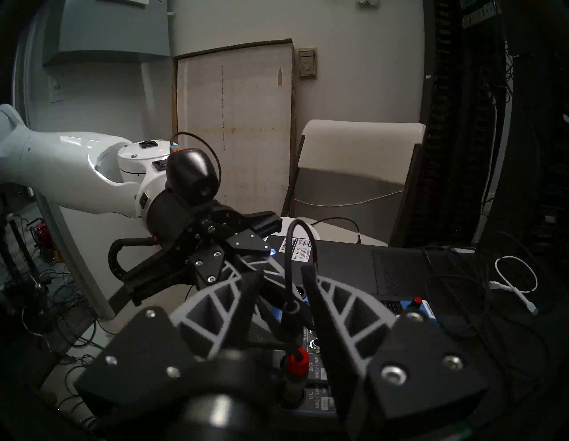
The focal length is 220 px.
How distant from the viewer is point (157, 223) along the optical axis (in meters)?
0.192

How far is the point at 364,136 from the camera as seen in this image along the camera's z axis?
2.599 feet

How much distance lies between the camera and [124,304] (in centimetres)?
105.7

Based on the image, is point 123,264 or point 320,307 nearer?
point 320,307

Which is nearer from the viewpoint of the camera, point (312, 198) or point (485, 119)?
point (485, 119)

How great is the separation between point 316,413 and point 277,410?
29mm

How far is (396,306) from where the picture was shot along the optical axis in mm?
241

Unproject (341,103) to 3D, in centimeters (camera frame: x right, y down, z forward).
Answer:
(28.8, -53.1, 99.3)

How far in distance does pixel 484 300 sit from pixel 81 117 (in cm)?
138.2

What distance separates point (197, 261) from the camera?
0.168 m

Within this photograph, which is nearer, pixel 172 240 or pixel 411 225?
pixel 172 240

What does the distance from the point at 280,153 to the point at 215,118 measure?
0.371 m

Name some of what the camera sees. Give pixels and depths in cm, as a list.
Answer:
- red-collared plug (297, 362): 11.6 cm

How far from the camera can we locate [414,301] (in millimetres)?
229

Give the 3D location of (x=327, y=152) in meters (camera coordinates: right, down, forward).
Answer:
(0.190, -0.257, 0.881)

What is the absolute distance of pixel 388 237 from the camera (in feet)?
3.939

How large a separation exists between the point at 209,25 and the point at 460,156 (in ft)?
4.415

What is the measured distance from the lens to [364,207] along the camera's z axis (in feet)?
3.871
